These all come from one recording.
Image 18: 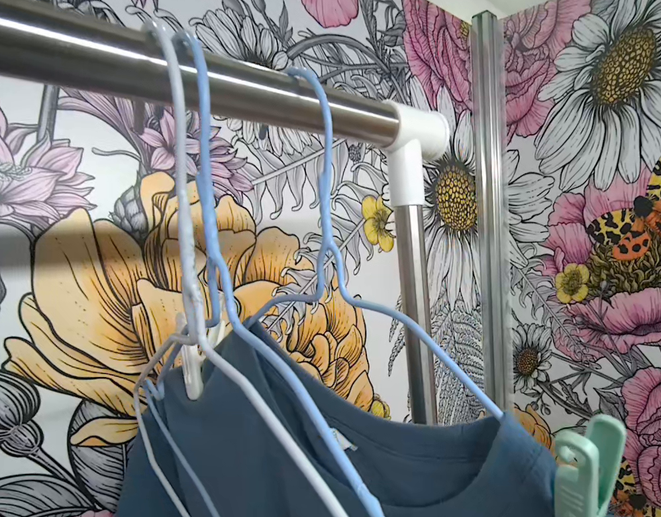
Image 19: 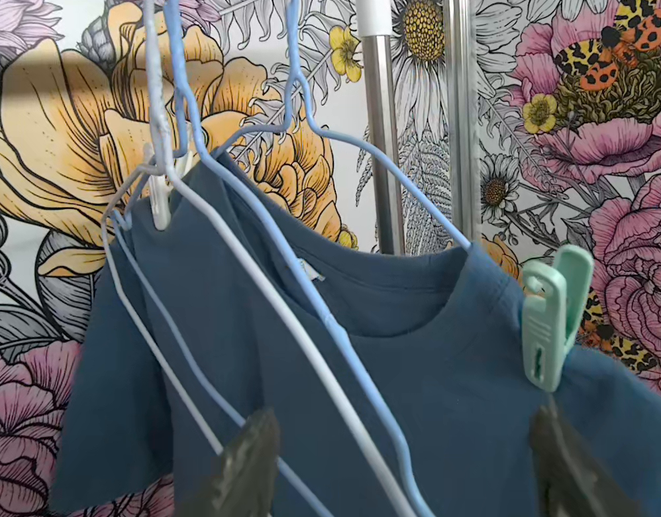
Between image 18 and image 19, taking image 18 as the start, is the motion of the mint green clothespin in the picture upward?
yes

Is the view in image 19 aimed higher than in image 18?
no

